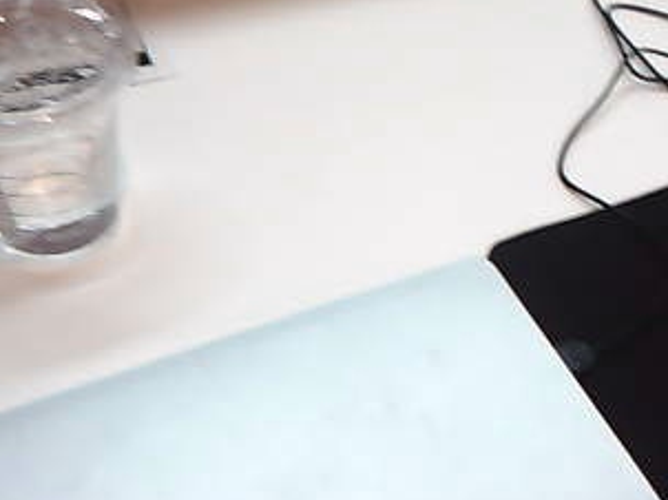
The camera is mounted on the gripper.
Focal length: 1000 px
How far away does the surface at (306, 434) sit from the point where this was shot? 422 millimeters
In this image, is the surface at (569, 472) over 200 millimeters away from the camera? yes
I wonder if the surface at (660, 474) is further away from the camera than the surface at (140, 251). no
